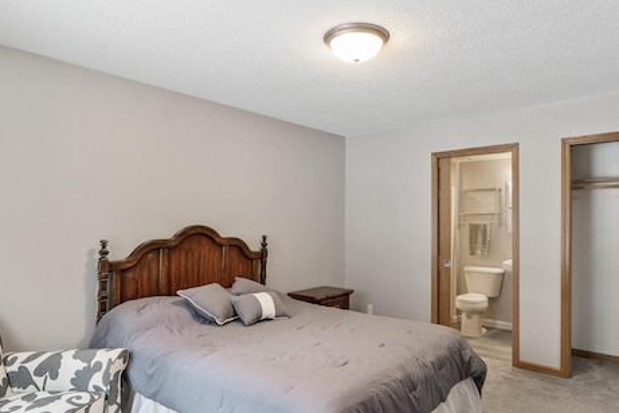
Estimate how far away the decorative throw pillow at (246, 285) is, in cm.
354.5
